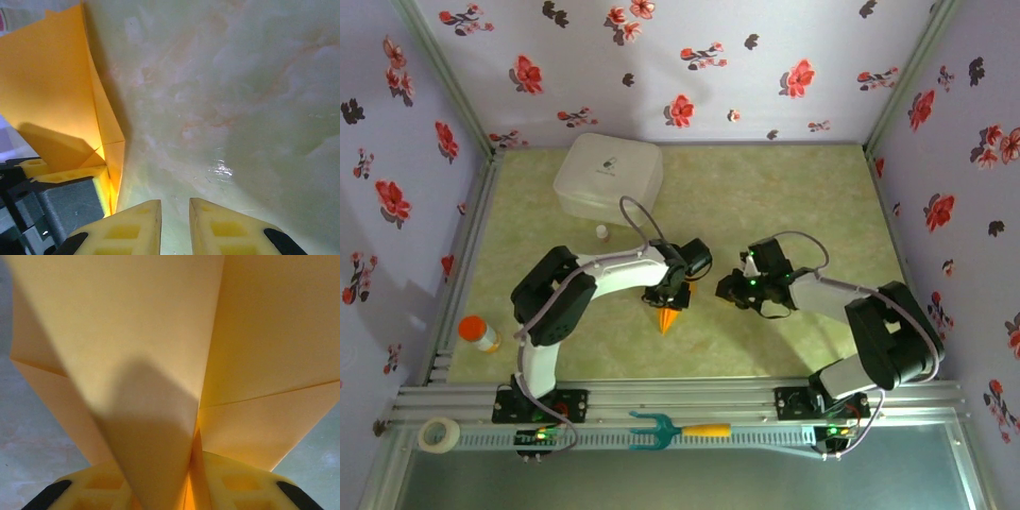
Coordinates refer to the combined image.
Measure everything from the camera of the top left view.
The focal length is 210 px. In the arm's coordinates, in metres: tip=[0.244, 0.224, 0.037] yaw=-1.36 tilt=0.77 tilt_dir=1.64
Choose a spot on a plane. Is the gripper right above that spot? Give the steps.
Plane: at (48, 90)
Spot straight below the gripper: (208, 183)
Offset right in the image ≈ -0.121 m
Offset up in the image ≈ 0.043 m
Image right, in the arm's axes = (cos(yaw), sin(yaw)) = (cos(-1.36), sin(-1.36)) = (0.209, -0.978)
Image up, in the arm's axes = (-sin(yaw), cos(yaw)) = (0.978, 0.209)
Move = offset right * image right + offset up * image up = -0.121 * (0.209, -0.978) + 0.043 * (0.978, 0.209) = (0.017, 0.127) m
New position = tip + move = (0.244, 0.224) + (0.017, 0.127) = (0.261, 0.351) m
Length of the move = sqrt(0.017^2 + 0.127^2) = 0.128 m
Lined up (within 0.02 m)? 0.128 >= 0.02, so no
